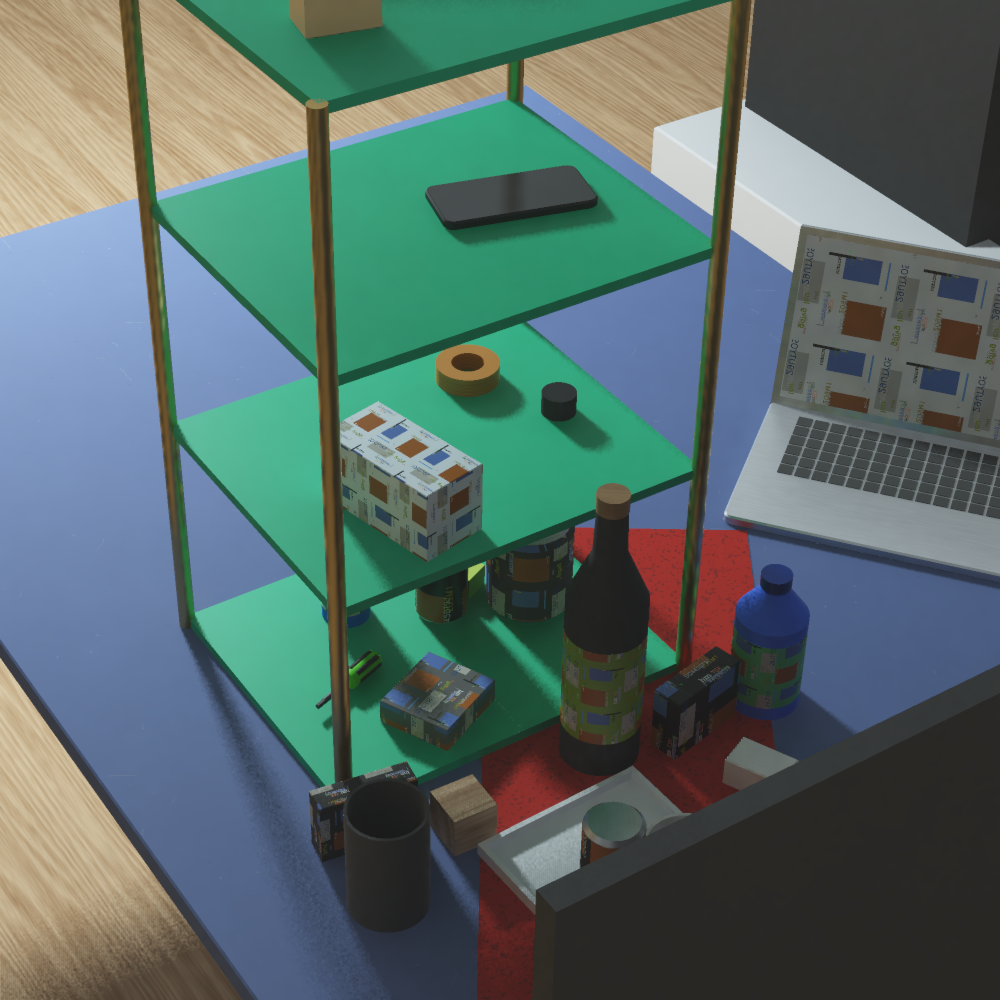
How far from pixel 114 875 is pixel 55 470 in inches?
29.09

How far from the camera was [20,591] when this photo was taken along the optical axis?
223.8 cm

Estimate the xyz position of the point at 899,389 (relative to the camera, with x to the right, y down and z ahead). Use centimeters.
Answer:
(44.7, -12.4, 245.6)

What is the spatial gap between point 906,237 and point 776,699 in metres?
1.733

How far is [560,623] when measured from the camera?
7.197 feet

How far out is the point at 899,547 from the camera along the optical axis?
7.537 ft

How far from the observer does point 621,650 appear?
194.7 cm

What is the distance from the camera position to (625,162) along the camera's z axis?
9.750 ft

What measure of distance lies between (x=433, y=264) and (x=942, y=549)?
73.7 centimetres

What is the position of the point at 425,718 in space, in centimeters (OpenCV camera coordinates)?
(-6.9, 20.3, 204.2)

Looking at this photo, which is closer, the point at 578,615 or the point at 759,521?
the point at 578,615

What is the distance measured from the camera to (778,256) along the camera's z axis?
3.756 metres

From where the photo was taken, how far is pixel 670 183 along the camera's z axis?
12.996 ft

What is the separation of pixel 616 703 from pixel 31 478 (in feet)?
2.512

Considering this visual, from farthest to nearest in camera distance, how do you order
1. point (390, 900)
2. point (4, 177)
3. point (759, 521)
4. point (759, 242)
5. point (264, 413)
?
point (4, 177)
point (759, 242)
point (759, 521)
point (264, 413)
point (390, 900)

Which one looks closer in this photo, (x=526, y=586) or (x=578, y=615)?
(x=578, y=615)

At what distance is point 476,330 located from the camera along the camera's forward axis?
1760 millimetres
